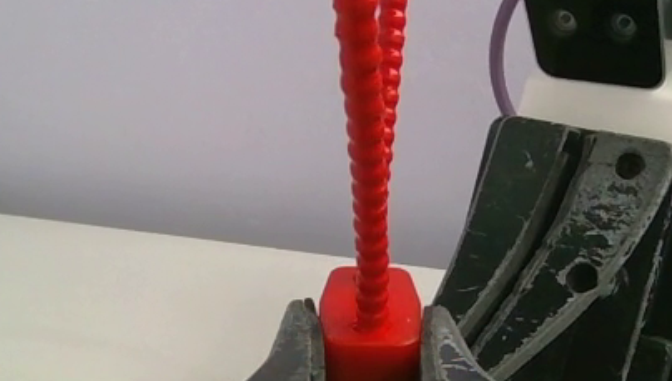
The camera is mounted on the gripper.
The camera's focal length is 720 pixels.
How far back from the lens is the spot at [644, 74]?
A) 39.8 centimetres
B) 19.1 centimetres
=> B
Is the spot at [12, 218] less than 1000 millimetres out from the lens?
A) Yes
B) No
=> A
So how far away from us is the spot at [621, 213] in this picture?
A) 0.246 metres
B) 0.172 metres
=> B
